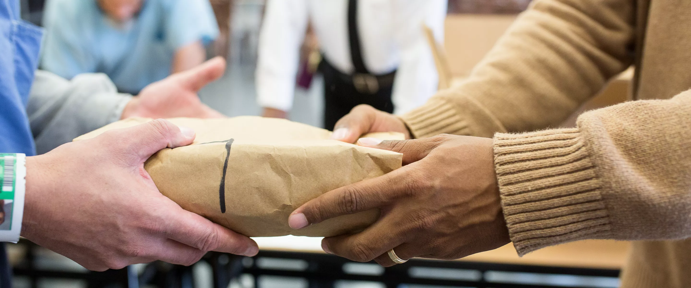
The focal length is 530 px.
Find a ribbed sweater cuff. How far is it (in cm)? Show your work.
Location: (548, 189)
Endpoints: (520, 134), (574, 240)
Apparent size = √((574 - 520)² + (240 - 134)²) = 119 px
Real size ≈ 9.0 cm
Depth = focal length × real size / apparent size = 530 × 9.0 / 119 = 40.1 cm
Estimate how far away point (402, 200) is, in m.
0.420
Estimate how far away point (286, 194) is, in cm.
43.8
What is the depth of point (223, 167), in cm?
43.8
